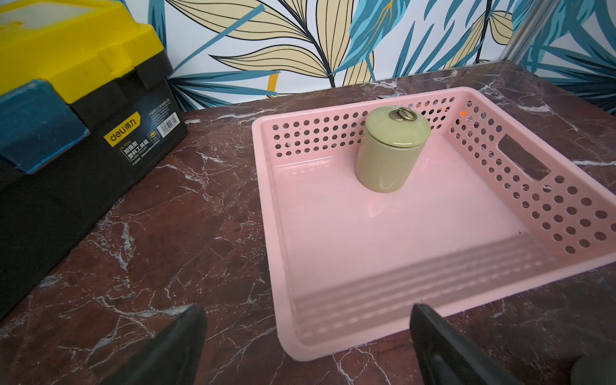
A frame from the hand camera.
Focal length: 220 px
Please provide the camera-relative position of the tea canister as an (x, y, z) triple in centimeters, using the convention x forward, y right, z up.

(25.3, 10.5, 6.4)

